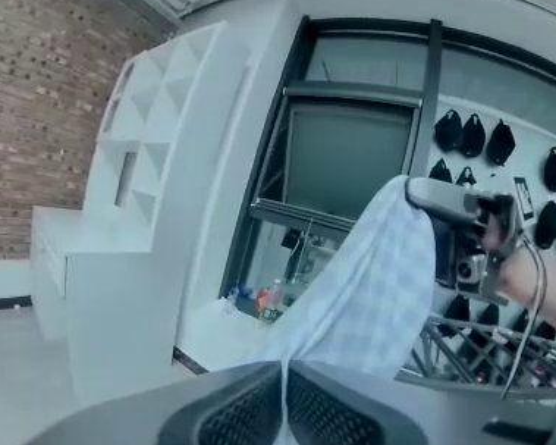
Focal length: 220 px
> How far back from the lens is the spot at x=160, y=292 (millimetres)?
974
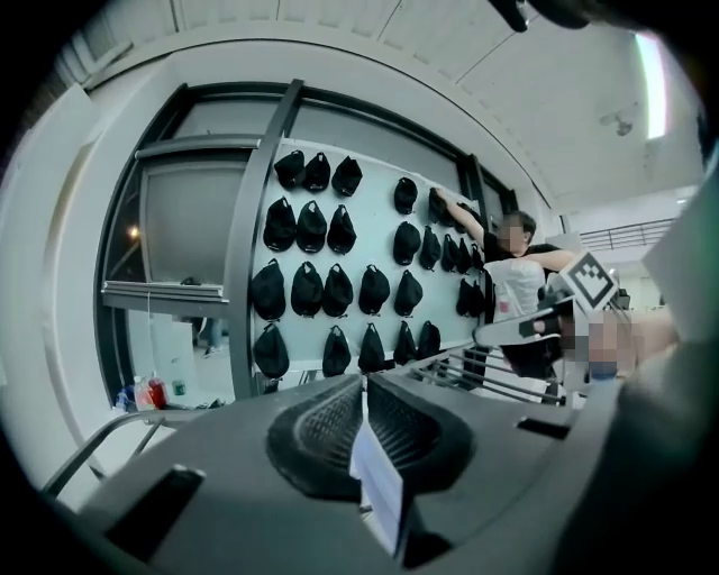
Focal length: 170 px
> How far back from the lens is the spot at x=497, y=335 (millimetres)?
162
